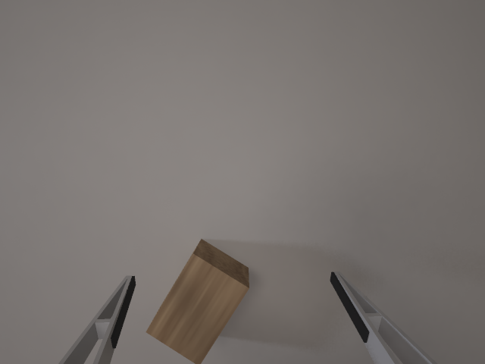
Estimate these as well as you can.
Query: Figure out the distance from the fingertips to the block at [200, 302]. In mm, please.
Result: 45
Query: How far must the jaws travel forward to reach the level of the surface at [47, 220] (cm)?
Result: 7.7
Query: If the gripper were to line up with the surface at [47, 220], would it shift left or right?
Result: left
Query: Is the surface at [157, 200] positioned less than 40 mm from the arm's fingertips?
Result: no
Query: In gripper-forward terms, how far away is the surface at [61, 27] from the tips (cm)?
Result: 11.4
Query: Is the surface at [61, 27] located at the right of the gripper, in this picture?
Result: no
